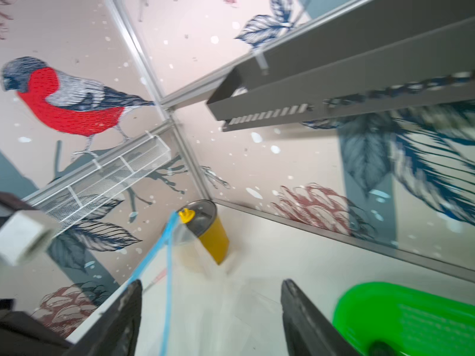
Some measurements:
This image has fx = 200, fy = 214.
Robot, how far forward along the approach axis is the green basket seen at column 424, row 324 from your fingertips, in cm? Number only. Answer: 9.0
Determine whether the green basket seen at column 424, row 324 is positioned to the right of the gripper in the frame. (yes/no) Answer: Yes.
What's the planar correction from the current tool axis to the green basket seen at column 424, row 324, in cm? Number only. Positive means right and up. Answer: [27.3, -18.8]
